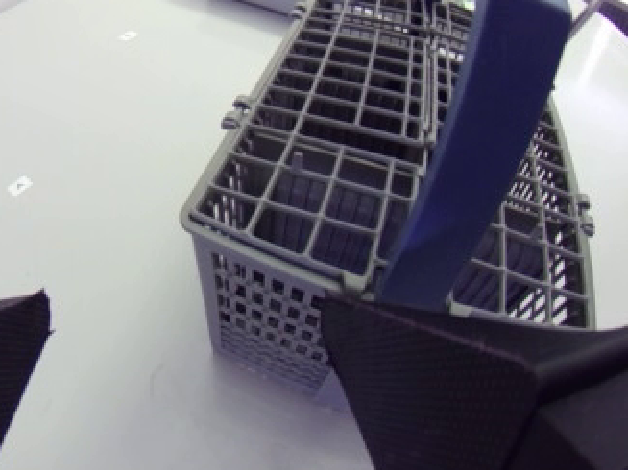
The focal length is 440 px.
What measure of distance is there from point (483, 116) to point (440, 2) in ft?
0.681

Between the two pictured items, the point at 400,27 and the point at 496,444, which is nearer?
the point at 496,444

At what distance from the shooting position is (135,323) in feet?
0.753

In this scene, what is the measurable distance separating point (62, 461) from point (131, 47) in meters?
0.397

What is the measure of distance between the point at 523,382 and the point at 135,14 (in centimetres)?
53.9

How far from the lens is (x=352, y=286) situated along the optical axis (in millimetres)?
126

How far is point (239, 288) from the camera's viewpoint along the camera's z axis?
16.0 centimetres

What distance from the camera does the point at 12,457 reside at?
169 mm

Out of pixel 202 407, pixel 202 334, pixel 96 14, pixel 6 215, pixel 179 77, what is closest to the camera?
pixel 202 407

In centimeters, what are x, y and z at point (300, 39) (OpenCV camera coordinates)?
(-0.3, -9.9, 20.9)

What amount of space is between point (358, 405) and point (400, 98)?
13.1cm

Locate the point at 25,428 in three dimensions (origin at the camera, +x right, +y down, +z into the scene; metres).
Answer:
(-0.144, 0.111, 0.180)

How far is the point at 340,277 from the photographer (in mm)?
129

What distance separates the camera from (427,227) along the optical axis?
10.2cm

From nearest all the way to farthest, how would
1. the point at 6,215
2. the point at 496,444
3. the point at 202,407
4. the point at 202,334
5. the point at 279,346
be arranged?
the point at 496,444 → the point at 279,346 → the point at 202,407 → the point at 202,334 → the point at 6,215

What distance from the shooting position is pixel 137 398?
0.205m

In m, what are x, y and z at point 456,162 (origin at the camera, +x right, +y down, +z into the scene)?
(0.030, -0.014, 0.086)

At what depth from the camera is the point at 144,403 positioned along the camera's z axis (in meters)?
0.204

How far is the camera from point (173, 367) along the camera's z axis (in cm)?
21.9

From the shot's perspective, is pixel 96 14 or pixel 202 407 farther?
pixel 96 14

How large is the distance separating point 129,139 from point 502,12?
0.313 m

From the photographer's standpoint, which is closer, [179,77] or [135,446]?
[135,446]

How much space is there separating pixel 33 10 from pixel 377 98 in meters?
0.547
